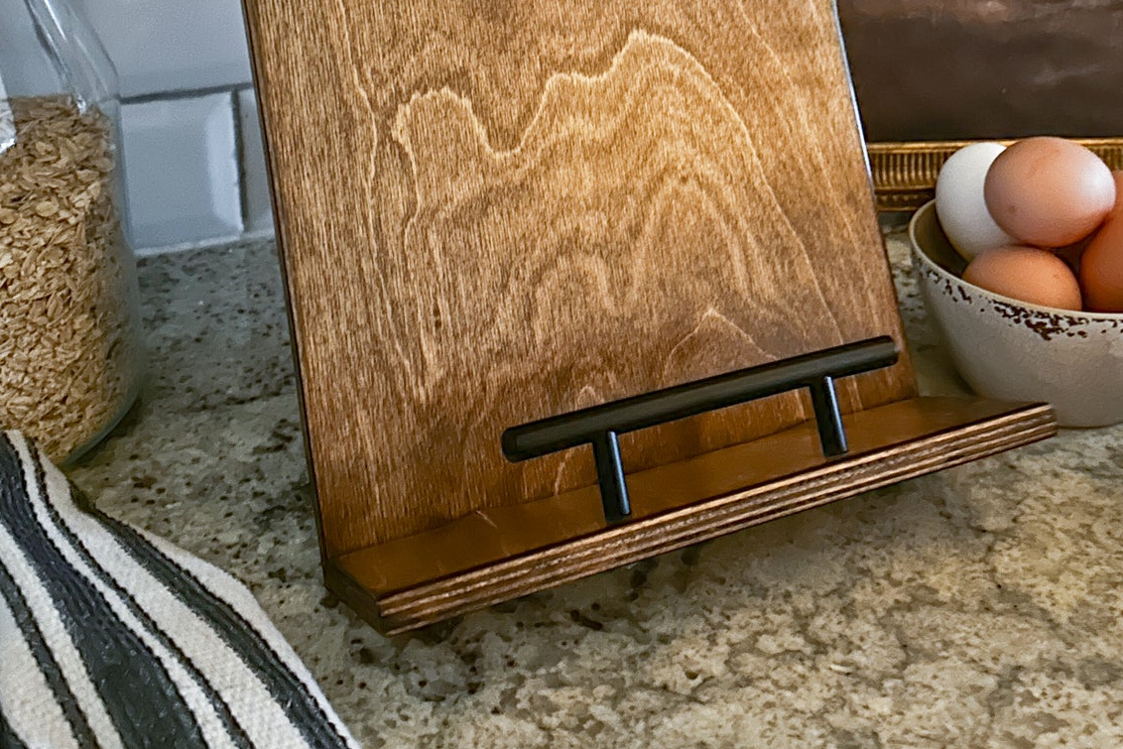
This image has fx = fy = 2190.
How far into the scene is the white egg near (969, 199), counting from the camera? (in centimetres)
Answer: The depth is 88.8 cm.
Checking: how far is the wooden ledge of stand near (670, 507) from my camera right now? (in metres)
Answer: The wooden ledge of stand near (670, 507) sits about 0.725 m away.
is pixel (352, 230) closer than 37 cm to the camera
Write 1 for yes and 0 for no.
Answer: 0
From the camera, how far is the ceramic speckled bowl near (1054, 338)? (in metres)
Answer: Depth: 0.818 m.
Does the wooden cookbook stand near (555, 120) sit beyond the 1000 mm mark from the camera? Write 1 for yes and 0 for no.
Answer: 0
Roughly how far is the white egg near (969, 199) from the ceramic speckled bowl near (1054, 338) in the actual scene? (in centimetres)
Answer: Roughly 8.8 cm in a straight line.
